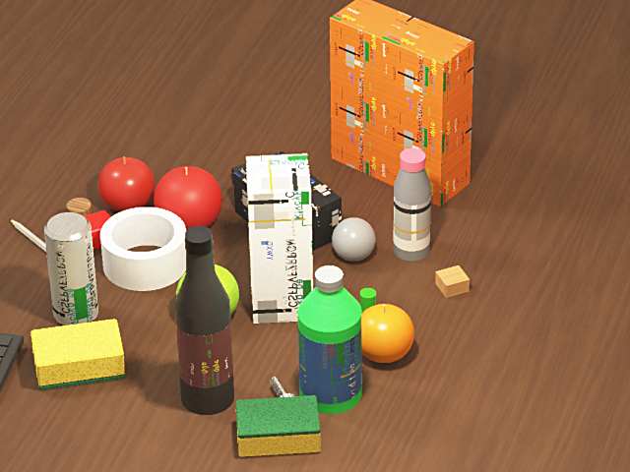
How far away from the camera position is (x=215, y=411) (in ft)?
8.59

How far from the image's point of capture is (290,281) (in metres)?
2.71

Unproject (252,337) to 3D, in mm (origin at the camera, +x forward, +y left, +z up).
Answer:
(2723, 72, -118)

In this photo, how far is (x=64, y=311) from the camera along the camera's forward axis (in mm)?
2725

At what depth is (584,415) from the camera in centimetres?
260.8

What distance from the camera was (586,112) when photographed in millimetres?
3074

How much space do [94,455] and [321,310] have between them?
29.6 centimetres

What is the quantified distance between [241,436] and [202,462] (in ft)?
0.18

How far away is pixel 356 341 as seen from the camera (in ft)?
8.44

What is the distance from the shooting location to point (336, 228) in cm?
281.5

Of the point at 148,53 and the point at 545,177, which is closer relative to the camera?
the point at 545,177

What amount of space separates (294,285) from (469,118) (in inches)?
13.44

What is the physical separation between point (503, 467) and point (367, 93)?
0.57 metres

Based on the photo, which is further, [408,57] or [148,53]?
[148,53]

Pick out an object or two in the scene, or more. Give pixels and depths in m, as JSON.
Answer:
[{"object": "pencil", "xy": [30, 235], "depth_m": 2.871}, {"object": "sponge", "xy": [78, 354], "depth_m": 2.644}]

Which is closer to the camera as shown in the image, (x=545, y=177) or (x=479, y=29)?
(x=545, y=177)

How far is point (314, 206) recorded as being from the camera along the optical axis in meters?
2.82

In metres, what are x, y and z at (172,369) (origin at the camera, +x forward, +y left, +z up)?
(2.681, 0.162, -0.152)
